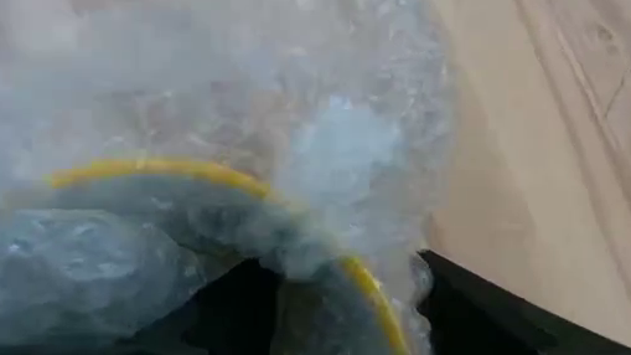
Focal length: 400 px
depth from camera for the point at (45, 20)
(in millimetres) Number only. 201
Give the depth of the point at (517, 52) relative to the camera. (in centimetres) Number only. 18.5
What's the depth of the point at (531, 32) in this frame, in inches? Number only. 7.4
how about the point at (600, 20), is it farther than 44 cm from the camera No.
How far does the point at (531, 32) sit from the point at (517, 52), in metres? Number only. 0.012
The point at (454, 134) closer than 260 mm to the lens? Yes.
